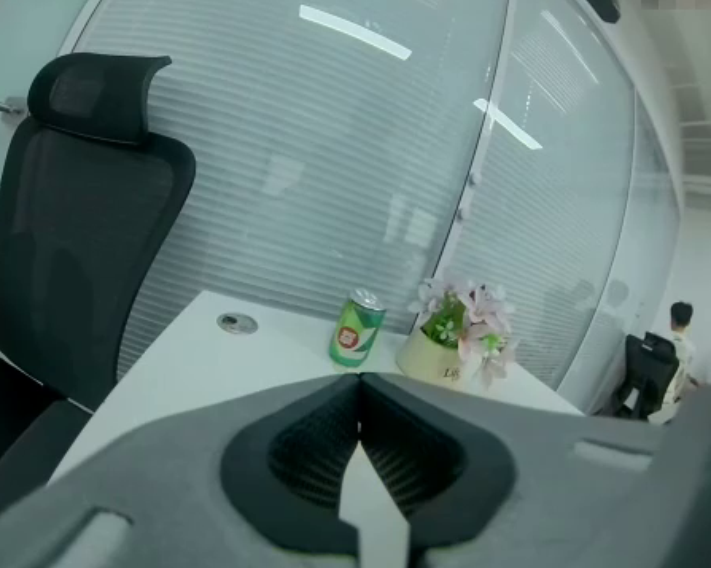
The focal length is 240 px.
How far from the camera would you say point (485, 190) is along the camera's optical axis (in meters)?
0.565

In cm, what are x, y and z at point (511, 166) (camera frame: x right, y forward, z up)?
(44.8, 56.3, 33.2)

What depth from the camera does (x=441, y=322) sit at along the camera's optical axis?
365mm

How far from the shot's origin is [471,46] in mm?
427

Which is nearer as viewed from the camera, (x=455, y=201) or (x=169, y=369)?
(x=169, y=369)

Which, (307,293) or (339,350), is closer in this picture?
(339,350)

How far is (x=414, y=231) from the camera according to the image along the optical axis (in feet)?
1.836

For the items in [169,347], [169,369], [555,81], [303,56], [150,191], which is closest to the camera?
[169,369]

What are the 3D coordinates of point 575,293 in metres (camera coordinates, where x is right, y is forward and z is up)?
(0.963, 0.832, -0.063)

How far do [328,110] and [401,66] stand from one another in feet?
0.708

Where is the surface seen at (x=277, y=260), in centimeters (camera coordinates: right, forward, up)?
(-17.0, 50.7, 5.0)

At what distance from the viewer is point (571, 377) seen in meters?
1.100

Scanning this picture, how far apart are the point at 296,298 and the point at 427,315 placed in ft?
0.991

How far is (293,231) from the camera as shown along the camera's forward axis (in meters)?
0.495

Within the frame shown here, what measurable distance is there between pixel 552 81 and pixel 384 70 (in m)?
0.656

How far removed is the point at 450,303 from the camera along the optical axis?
0.353 meters

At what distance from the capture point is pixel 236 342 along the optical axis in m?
0.326

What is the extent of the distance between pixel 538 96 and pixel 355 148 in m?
0.658

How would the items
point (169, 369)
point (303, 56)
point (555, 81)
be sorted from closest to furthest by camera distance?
1. point (169, 369)
2. point (303, 56)
3. point (555, 81)

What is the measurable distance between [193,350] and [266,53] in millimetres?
570

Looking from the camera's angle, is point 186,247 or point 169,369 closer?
point 169,369

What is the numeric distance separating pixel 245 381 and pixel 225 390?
0.030 m

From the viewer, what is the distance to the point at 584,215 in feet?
2.339
